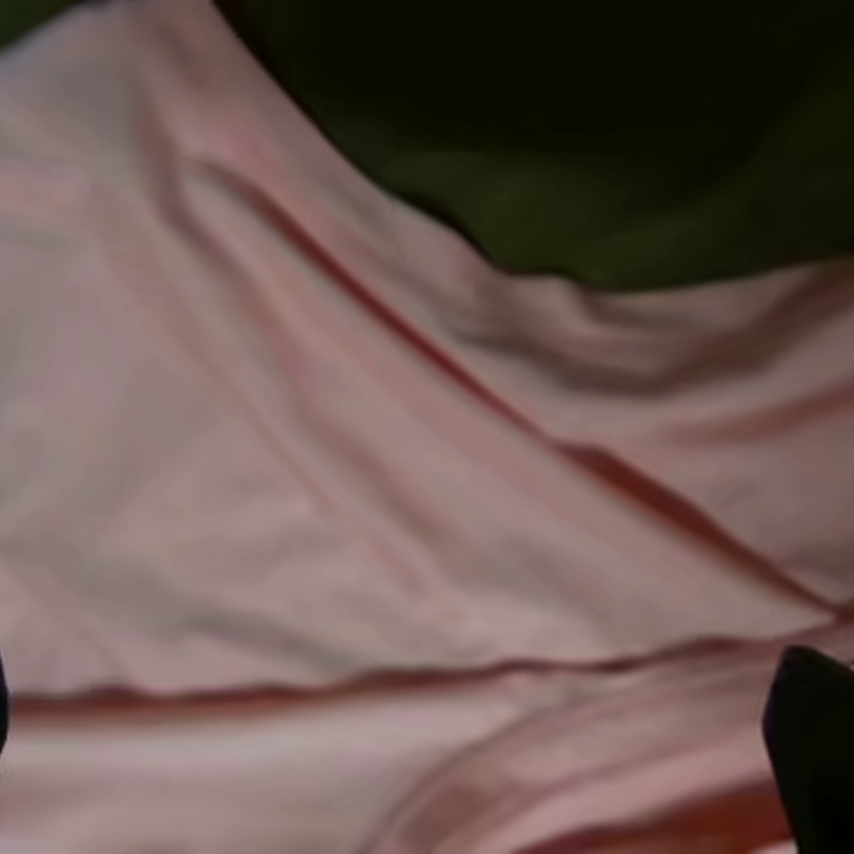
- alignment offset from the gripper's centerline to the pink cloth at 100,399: left 0.094 metres, down 0.025 metres
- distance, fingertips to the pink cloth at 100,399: 0.185 metres
